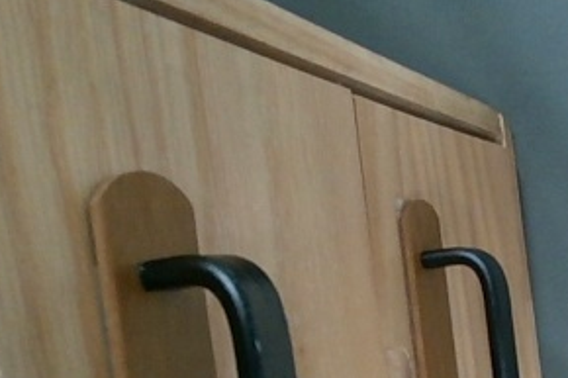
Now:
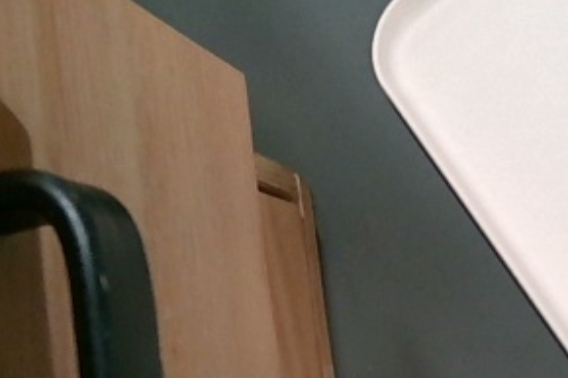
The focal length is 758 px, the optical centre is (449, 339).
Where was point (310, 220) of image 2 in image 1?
[511, 159]
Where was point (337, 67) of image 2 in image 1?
[542, 1]
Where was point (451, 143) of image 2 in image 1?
out of view
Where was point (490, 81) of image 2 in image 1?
out of view
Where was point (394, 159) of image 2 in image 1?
out of view
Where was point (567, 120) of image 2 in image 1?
out of view
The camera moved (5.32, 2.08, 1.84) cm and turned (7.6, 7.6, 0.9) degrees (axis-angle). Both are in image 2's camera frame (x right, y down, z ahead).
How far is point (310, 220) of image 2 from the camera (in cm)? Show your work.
In image 1: (511, 159)
Lens distortion: small
Corrected for the turn = (511, 159) rotated by (-7.6, -7.6, -0.9) degrees = (408, 263)
Parallax in x = 408 − 310 = 98 px
Pixels from centre = 408 − 449 = -41 px
Depth = (focal length × move right − pixels from centre × move ahead) / parallax = (758 × 5.32 − (-41) × 1.84) / 98 = (4032.56 − (-75.44)) / 98 = 4108 / 98 = 41.9 cm
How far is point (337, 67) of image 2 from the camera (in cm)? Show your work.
In image 1: (542, 1)
Lens distortion: small
Corrected for the turn = (542, 1) rotated by (-7.6, -7.6, -0.9) degrees = (435, 117)
Parallax in x = 435 − 337 = 98 px
Pixels from centre = 435 − 449 = -14 px
Depth = (focal length × move right − pixels from centre × move ahead) / parallax = (758 × 5.32 − (-14) × 1.84) / 98 = (4032.56 − (-25.76)) / 98 = 4058.32 / 98 = 41.4 cm
